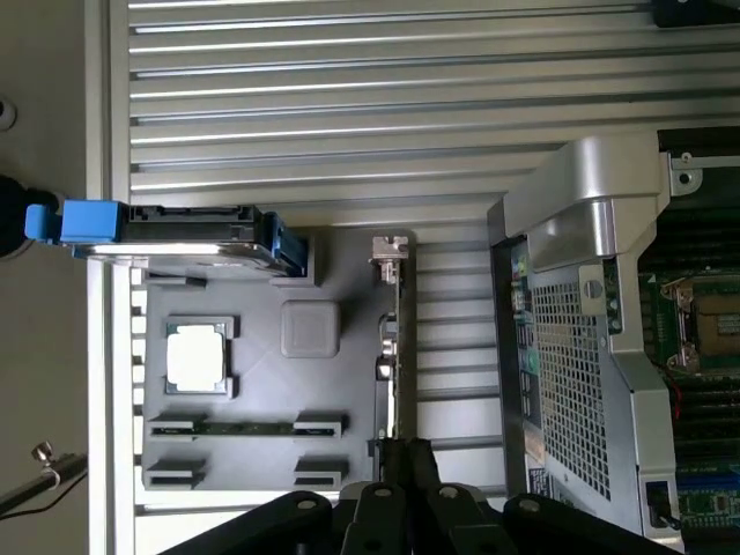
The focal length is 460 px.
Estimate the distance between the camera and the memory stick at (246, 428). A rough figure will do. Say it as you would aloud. thirty-five centimetres
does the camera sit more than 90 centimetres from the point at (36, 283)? yes
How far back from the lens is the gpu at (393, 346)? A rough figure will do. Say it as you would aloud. twenty-nine centimetres
